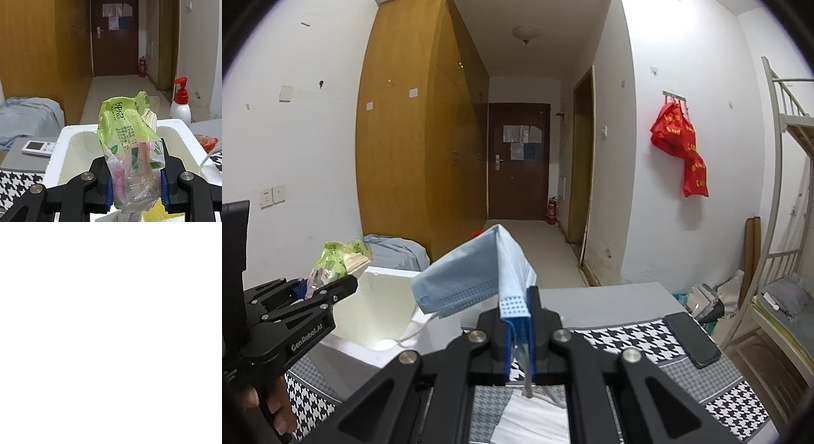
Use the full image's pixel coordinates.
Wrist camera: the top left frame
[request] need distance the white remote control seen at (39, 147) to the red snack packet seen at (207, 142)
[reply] Estimated: 0.44 metres.
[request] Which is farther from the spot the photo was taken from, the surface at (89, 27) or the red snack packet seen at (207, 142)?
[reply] That's the surface at (89, 27).
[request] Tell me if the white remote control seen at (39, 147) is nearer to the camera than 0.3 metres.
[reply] no
